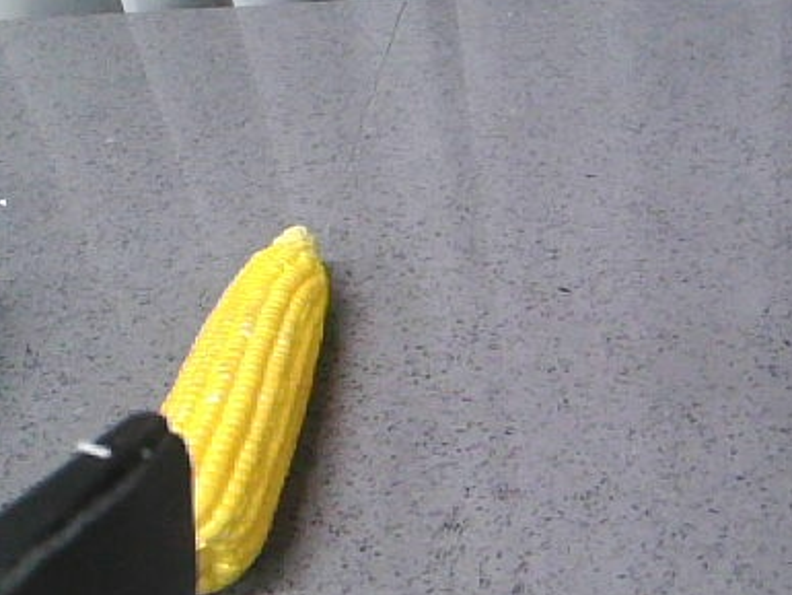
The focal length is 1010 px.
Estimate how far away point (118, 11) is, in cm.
82.0
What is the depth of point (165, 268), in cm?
50.2
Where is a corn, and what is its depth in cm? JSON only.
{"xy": [235, 404], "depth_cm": 35.1}
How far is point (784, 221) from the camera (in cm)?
49.0
